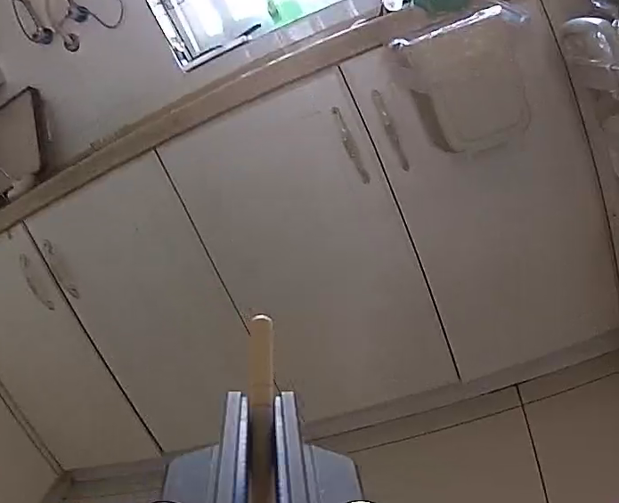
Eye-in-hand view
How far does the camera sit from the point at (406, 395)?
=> The point at (406, 395) lies at roughly 44.0 in from the camera.
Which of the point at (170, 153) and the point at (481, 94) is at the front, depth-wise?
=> Comparing the point at (170, 153) and the point at (481, 94), the smaller distance from the camera belongs to the point at (481, 94).
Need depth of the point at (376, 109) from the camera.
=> Looking through the camera, the point at (376, 109) is about 35.4 in away.
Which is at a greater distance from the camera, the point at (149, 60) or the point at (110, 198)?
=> Of the point at (149, 60) and the point at (110, 198), the one sitting further away is the point at (149, 60).
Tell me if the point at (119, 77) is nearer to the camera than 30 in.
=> No.
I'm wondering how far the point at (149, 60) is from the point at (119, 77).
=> A string stretched from the point at (119, 77) to the point at (149, 60) would measure 4.1 in.
